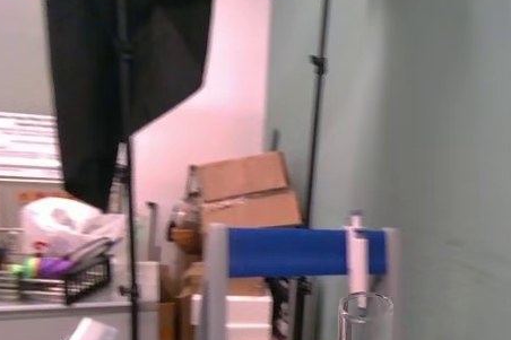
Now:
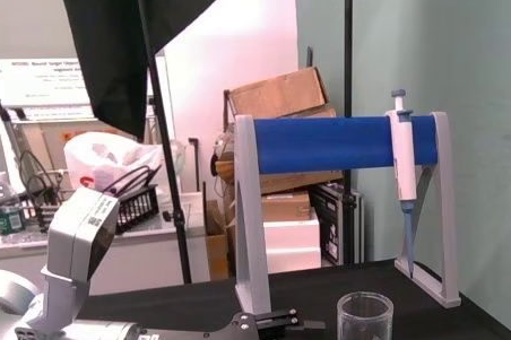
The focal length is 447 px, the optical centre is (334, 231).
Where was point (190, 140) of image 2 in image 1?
[148, 204]
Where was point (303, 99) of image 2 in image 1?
[266, 181]
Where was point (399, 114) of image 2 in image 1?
[355, 231]
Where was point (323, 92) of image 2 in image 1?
[286, 174]
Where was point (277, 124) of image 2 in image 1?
[249, 232]
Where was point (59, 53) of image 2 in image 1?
[25, 109]
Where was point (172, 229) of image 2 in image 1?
[125, 303]
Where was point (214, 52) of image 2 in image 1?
[182, 123]
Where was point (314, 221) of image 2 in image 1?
[267, 298]
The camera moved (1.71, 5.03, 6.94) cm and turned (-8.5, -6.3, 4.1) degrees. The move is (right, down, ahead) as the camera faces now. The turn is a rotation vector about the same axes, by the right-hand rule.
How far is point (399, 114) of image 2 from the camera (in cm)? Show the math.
Same point in image 1: (355, 231)
Lens distortion: small
Without the rotation = (355, 231) rotated by (8.5, 6.3, -4.1) degrees = (403, 160)
Disparity in y = 160 − 114 = 46 px
Pixels from centre = 160 − 231 = -71 px
Depth = (focal length × move down − pixels from centre × move ahead) / disparity = (447 × 5.03 − (-71) × 6.94) / 46 = (2248.41 − (-492.74)) / 46 = 2741.15 / 46 = 59.6 cm
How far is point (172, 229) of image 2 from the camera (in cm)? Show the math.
Same point in image 1: (125, 303)
Lens distortion: small
Without the rotation = (125, 303) rotated by (8.5, 6.3, -4.1) degrees = (188, 247)
Disparity in y = 247 − 229 = 18 px
Pixels from centre = 247 − 231 = 16 px
Depth = (focal length × move down − pixels from centre × move ahead) / disparity = (447 × 5.03 − 16 × 6.94) / 18 = (2248.41 − 111.04) / 18 = 2137.37 / 18 = 118.7 cm
